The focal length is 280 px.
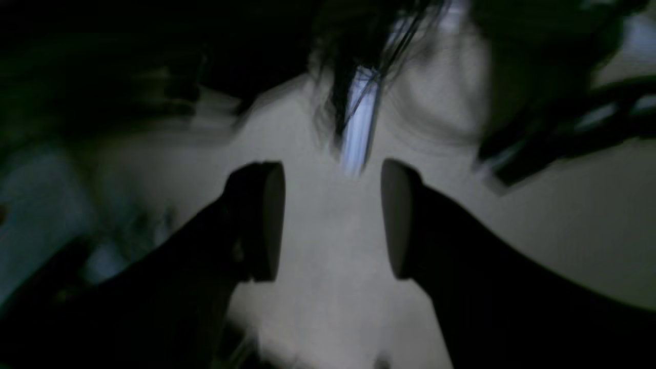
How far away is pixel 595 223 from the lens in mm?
258
